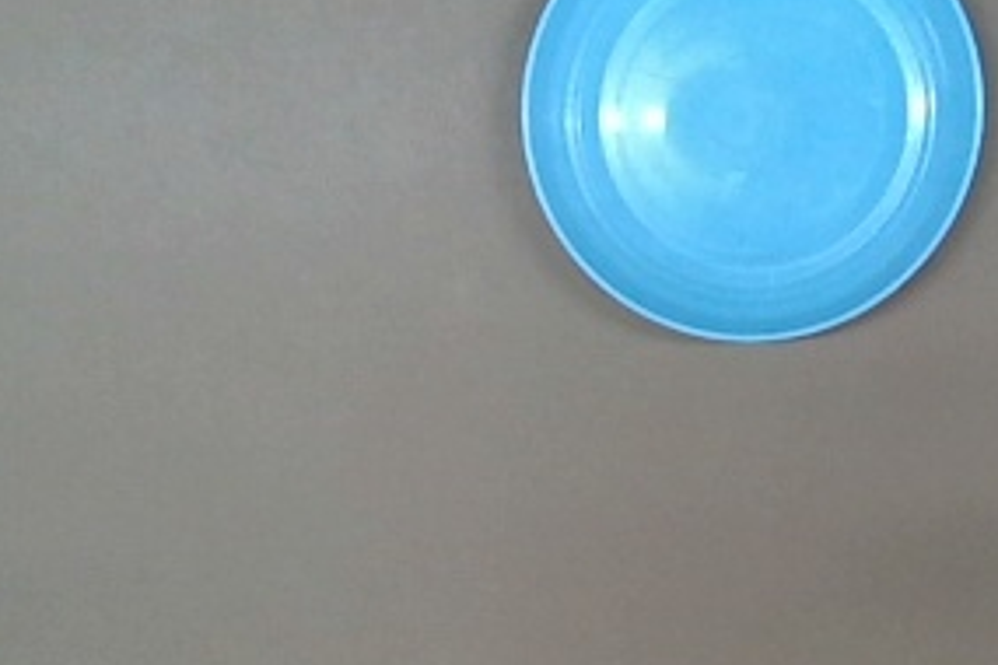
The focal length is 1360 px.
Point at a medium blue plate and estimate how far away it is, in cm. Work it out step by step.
Position in the image: (754, 75)
Edge pixels: (523, 108), (982, 108)
Apparent size = 982 − 523 = 459 px
Real size ≈ 19.9 cm
Depth = focal length × real size / apparent size = 1360 × 19.9 / 459 = 59.0 cm
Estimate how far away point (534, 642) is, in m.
0.650
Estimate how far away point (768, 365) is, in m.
0.627
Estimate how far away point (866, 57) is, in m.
0.600
